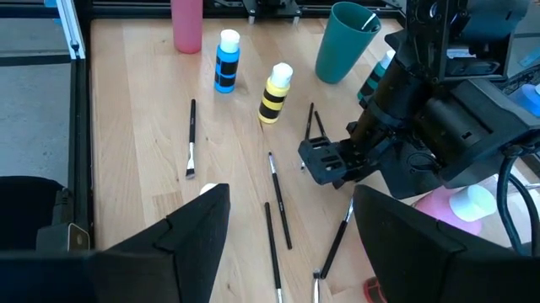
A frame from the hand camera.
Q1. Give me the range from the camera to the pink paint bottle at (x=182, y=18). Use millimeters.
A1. 437 millimeters

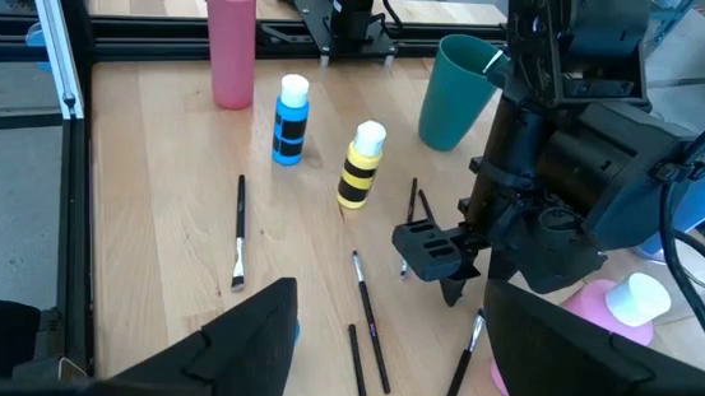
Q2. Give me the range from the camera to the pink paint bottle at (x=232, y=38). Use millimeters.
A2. 440 millimeters

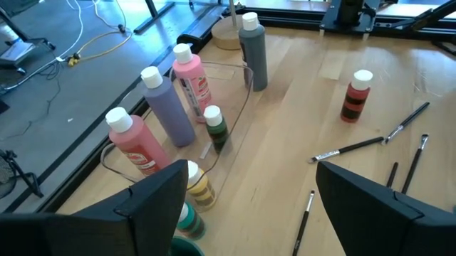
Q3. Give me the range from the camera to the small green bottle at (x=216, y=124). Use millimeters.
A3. 366 millimeters

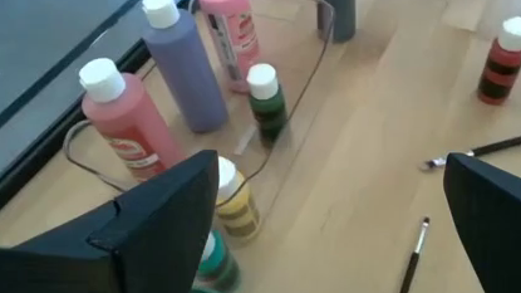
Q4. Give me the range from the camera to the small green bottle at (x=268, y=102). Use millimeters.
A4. 379 millimeters

